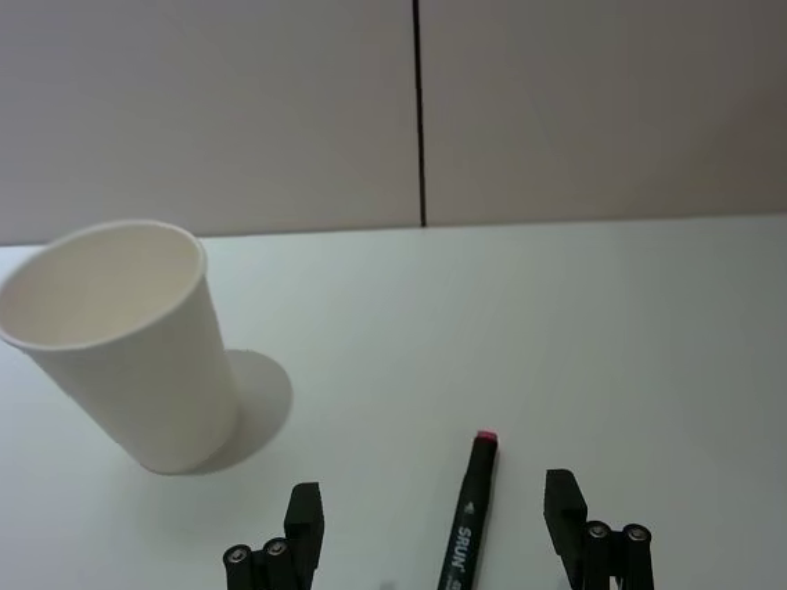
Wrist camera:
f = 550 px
Query: narrower than 0.3m, the white paper cup? Reply YES or NO.
Result: YES
